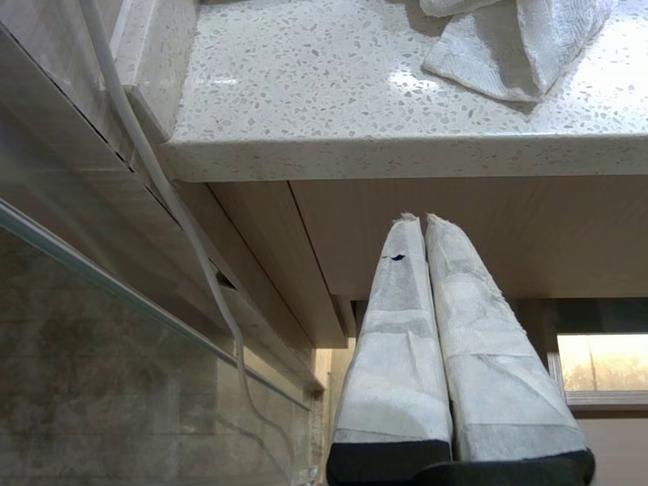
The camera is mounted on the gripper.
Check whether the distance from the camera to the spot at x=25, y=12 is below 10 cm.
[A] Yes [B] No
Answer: B
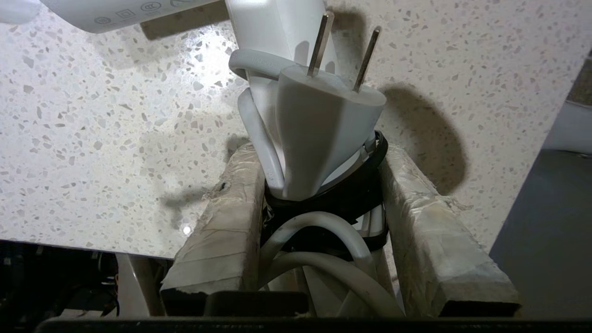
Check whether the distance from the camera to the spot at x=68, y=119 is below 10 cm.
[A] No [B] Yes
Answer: A
